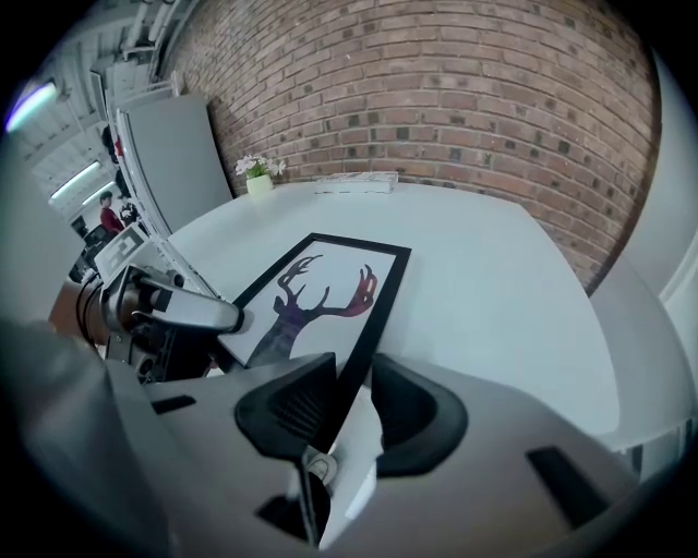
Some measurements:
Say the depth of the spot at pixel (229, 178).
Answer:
The camera is 97.5 cm from the spot at pixel (229, 178).
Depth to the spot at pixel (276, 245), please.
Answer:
Somewhere near 26.1 cm.
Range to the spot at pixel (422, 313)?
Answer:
Close to 14.3 cm.
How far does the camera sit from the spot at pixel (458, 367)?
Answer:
About 10.2 cm from the camera.
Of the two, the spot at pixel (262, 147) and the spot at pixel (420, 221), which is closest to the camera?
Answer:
That would be the spot at pixel (420, 221).
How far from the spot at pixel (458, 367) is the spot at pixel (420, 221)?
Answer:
Estimated: 25.3 cm.
